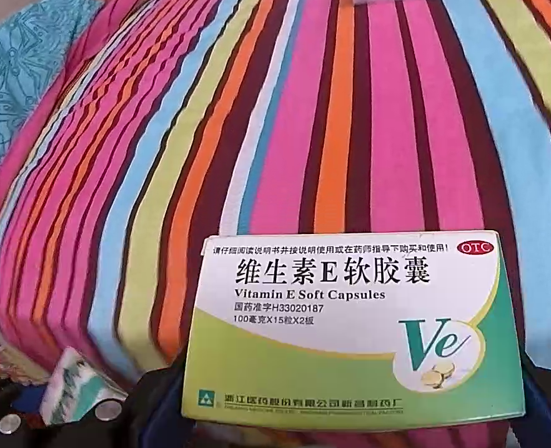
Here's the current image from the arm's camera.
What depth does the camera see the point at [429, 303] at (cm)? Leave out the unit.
8.4
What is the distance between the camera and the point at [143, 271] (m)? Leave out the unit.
0.233
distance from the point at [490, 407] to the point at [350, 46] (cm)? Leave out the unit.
26.9
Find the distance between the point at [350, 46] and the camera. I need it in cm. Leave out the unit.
26.9
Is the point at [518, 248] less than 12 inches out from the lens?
Yes
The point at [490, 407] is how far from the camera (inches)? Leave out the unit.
2.7
